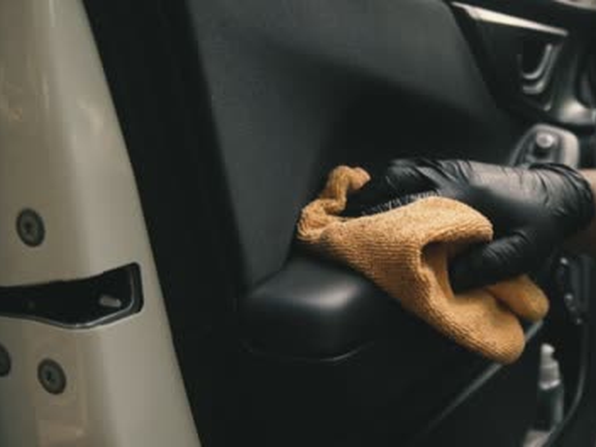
range the orange microfiber cloth near (424, 264) to the black nitrile glove near (500, 200) = 5.0 inches
direct distance the spot at (11, 29)–the spot at (314, 171) = 10.9 inches
the spot at (139, 143) distance from the spot at (163, 325) = 5.5 inches
larger camera distance the spot at (314, 171) or the spot at (11, 29) = the spot at (314, 171)
the orange microfiber cloth near (424, 264) depth = 31.4 inches
camera depth of the black nitrile glove near (500, 200) = 35.2 inches
the spot at (163, 325) distance to camera = 32.1 inches
